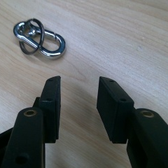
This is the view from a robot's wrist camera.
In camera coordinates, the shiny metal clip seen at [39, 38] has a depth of 13 centimeters.
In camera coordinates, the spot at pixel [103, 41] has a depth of 13 centimeters.
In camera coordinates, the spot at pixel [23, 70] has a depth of 13 centimeters.
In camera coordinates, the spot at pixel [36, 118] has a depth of 7 centimeters.
